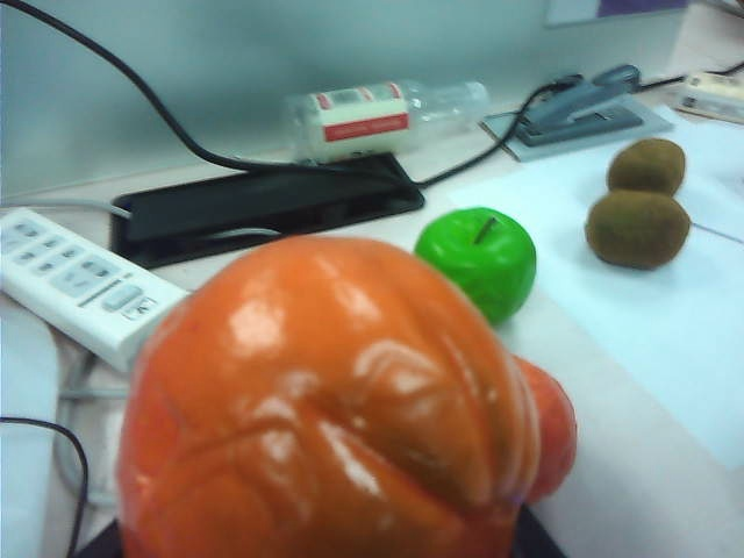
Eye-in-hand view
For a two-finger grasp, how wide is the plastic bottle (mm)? Approximately 63 mm.
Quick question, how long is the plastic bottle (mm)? around 204 mm
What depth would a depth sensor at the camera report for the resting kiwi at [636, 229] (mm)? Roughly 374 mm.
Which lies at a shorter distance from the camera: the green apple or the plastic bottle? I'd say the green apple.
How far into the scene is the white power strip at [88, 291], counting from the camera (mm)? Looks like 336 mm.
